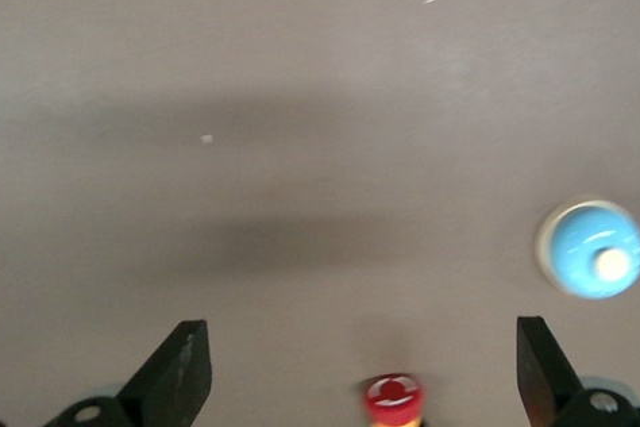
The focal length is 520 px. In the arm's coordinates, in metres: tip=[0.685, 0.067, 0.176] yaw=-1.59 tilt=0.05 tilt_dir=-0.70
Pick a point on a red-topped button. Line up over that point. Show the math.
Red-topped button: pixel (396, 395)
Spot straight below the gripper: (369, 207)
Error right in the image ≈ 0.015 m
Error up in the image ≈ -0.119 m
Image right, in the arm's axes = (cos(yaw), sin(yaw)) = (cos(-1.59), sin(-1.59)) = (-0.019, -1.000)
Image up, in the arm's axes = (-sin(yaw), cos(yaw)) = (1.000, -0.019)
Move = error right × image right + error up × image up = 0.015 × (-0.019, -1.000) + (-0.119) × (1.000, -0.019) = (-0.119, -0.013) m
New position = tip + move = (0.685, 0.067) + (-0.119, -0.013) = (0.566, 0.054) m
Length of the move = √((-0.119)² + (-0.013)²) = 0.120 m
Lined up before the move (within 0.02 m)? 0.120 ≥ 0.02, so no
